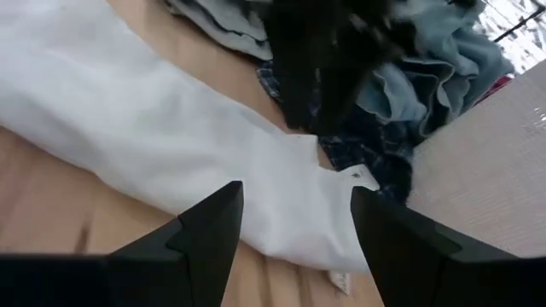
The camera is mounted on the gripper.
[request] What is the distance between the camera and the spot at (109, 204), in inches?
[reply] It's 6.0 inches away.
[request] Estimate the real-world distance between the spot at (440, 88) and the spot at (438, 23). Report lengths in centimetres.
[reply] Somewhere around 7.5 centimetres.
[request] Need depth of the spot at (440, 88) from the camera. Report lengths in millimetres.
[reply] The camera is 335 millimetres from the spot at (440, 88).
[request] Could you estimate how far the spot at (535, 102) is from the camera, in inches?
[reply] Maybe 10.1 inches.
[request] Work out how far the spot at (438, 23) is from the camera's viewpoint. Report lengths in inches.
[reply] 12.6 inches from the camera.
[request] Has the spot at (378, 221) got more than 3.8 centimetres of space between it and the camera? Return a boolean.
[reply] True
